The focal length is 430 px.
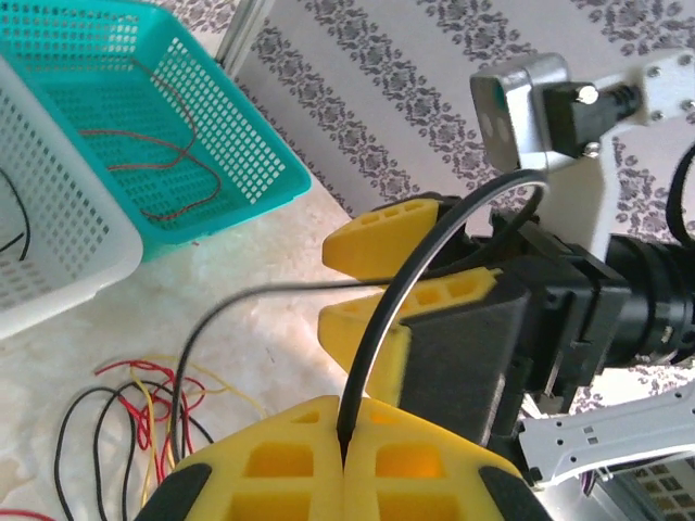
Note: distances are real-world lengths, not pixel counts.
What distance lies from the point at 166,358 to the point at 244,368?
8.7cm

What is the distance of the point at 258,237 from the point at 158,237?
230mm

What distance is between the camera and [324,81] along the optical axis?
0.774 metres

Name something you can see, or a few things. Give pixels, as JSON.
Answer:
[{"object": "black strand", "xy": [375, 326]}]

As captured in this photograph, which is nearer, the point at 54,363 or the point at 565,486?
the point at 54,363

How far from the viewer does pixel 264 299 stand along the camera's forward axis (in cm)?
55.5

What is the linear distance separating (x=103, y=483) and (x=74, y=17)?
0.526 metres

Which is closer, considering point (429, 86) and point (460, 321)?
point (460, 321)

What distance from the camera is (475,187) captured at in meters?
0.702

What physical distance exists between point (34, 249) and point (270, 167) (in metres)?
0.295

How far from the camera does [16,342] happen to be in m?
0.370

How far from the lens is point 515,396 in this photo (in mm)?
145

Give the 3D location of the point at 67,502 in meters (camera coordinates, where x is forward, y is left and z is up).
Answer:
(0.331, 0.213, -0.186)

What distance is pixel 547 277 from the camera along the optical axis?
0.135 metres

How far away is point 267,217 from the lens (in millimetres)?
645

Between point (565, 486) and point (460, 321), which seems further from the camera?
point (565, 486)

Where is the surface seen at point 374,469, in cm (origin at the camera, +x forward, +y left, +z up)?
(6.4, -0.5, -3.1)

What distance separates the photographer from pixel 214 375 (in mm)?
458
